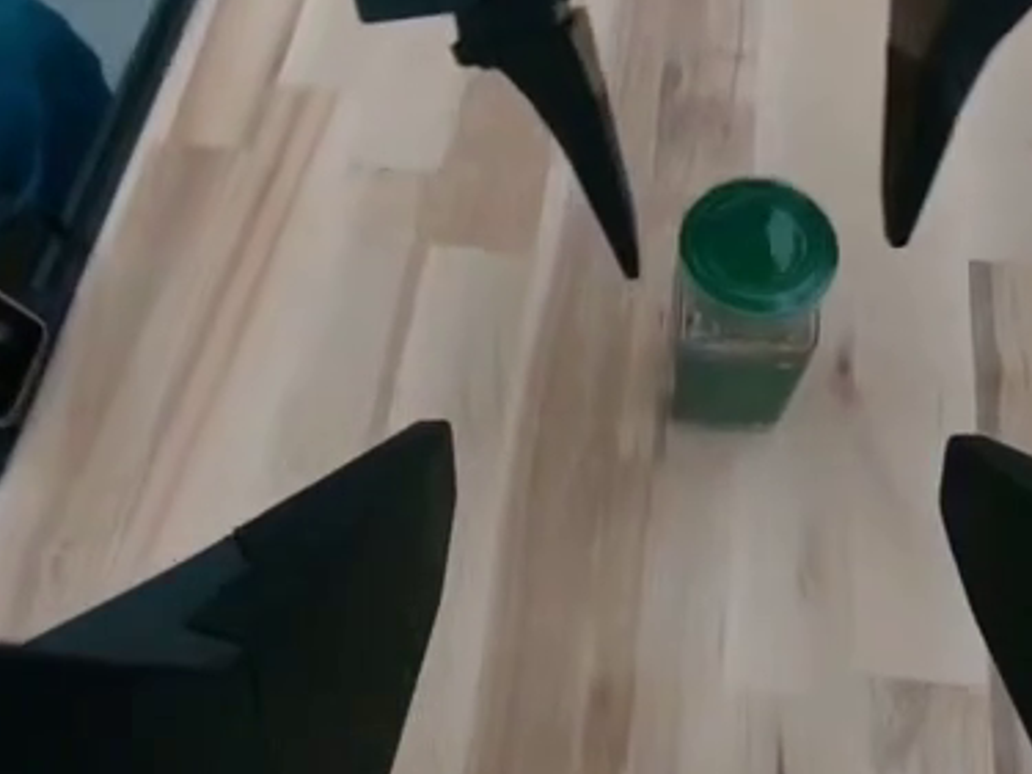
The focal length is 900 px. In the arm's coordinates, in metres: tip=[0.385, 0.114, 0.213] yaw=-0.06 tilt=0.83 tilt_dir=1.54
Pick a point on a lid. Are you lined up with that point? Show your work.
Lid: pixel (760, 241)
Going straight down, the gripper lands at: (675, 663)
Offset right in the picture ≈ 0.025 m
Offset up in the picture ≈ 0.099 m
Picture right, in the arm's axes = (cos(yaw), sin(yaw)) = (cos(-0.06), sin(-0.06)) = (0.998, -0.060)
Picture up, in the arm's axes = (-sin(yaw), cos(yaw)) = (0.060, 0.998)
Move = offset right × picture right + offset up × picture up = 0.025 × (0.998, -0.060) + 0.099 × (0.060, 0.998) = (0.031, 0.097) m
Goal = tip + move = (0.385, 0.114) + (0.031, 0.097) = (0.416, 0.211) m
Length of the move = √(0.031² + 0.097²) = 0.102 m
Lined up (within 0.02 m)? 0.102 ≥ 0.02, so no
